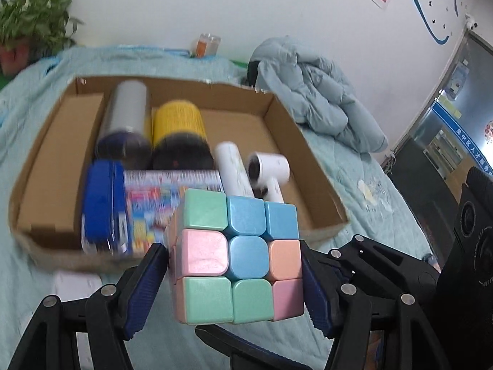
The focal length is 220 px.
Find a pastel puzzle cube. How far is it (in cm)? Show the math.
Location: (236, 253)
Edges: (247, 235), (247, 279)
Size in the image = 279 - 235 = 44 px
Physical size ~ 2.0 cm
Distance from the camera = focal length * physical size / size in the image = 220 * 2.0 / 44 = 10.0 cm
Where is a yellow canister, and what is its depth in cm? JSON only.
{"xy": [177, 131], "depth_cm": 32.5}
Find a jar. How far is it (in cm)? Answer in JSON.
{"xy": [206, 44], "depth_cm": 81.3}
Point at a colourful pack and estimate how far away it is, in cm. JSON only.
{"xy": [156, 203], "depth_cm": 29.8}
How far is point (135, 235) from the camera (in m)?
0.259
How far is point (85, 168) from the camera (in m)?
0.265
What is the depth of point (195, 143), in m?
0.324
